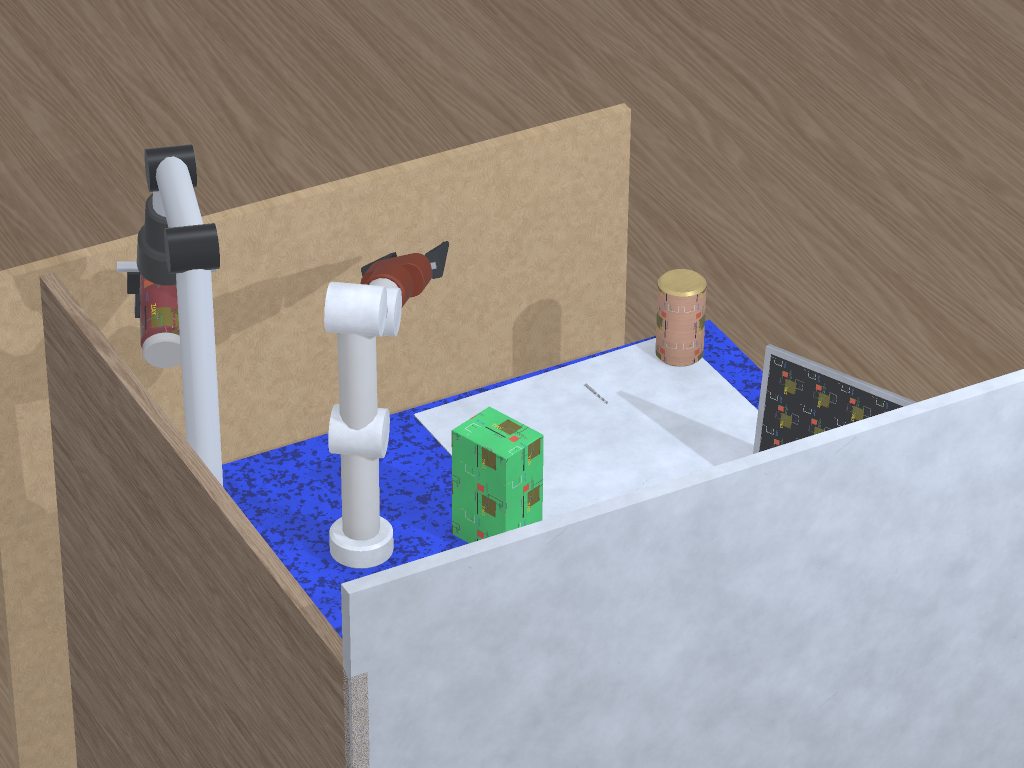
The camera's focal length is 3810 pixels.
Tell me the distance from the viewpoint to the can at (680,317).
5.16 meters
Could you tell me how far apart the jar at (159,324) and the box at (495,476) really are?
0.50 meters
What distance separates the box at (495,476) from the camera?
4.79 meters
Work out how far the can at (680,317) is from the point at (839,214).
1.83 meters
How much distance separates the camera from the jar at (159,324)?
4.95 meters
Seen from the camera, which is farther off, the point at (26,628) or the point at (839,214)?
the point at (839,214)
